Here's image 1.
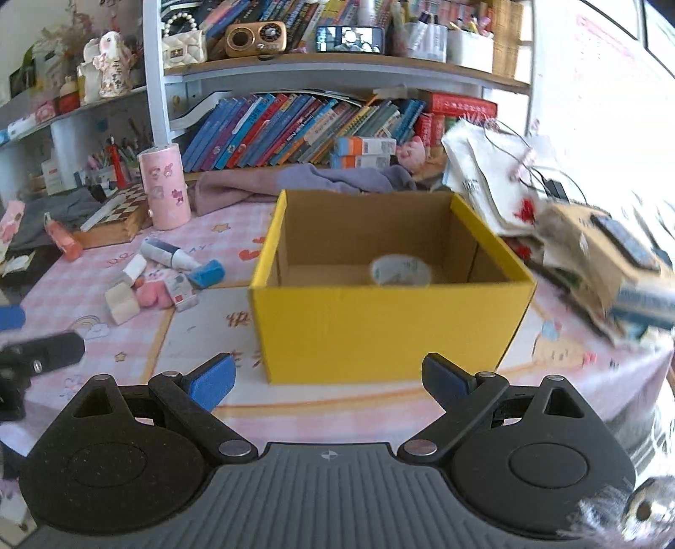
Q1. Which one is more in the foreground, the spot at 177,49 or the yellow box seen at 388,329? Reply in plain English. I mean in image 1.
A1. The yellow box seen at 388,329 is closer to the camera.

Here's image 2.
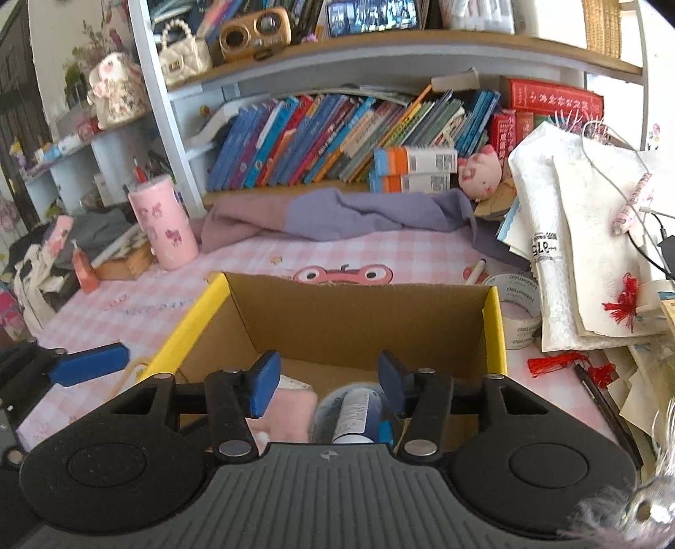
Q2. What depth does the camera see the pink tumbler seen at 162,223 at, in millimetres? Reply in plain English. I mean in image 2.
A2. 494 mm from the camera.

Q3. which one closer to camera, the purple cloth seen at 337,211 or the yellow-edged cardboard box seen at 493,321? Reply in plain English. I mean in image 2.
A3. The yellow-edged cardboard box is the nearer one.

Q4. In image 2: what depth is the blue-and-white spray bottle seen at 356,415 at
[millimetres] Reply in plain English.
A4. The camera is 219 mm from the blue-and-white spray bottle seen at 356,415.

